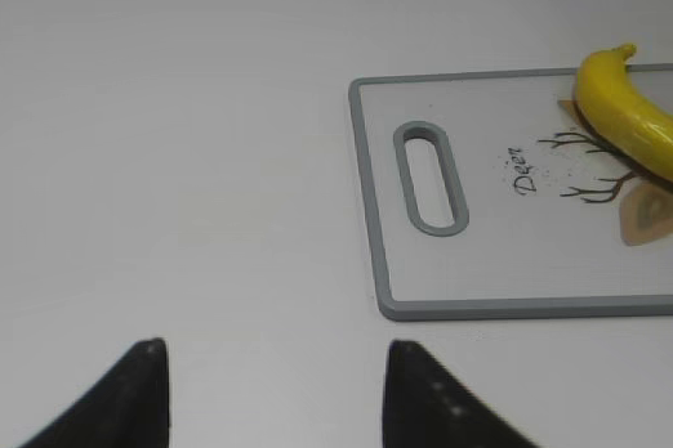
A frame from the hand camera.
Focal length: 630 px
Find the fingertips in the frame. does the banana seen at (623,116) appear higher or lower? Higher.
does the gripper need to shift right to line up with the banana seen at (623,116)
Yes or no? Yes.
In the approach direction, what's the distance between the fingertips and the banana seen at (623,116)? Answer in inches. 13.3in.
